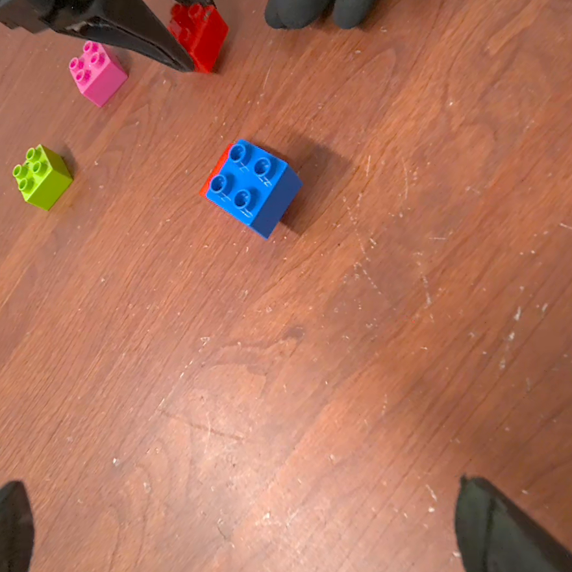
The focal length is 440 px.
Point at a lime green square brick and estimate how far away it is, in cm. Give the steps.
Location: (42, 176)
Opposite edges: (23, 197), (59, 156)
Size in pixels = √((59 − 23)² + (197 − 156)²) = 55 px
True size ≈ 3.7 cm
Distance from the camera = focal length × true size / size in pixels = 440 × 3.7 / 55 = 29.6 cm
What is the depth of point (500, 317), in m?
0.171
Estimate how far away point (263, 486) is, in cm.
20.0
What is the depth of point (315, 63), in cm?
24.2
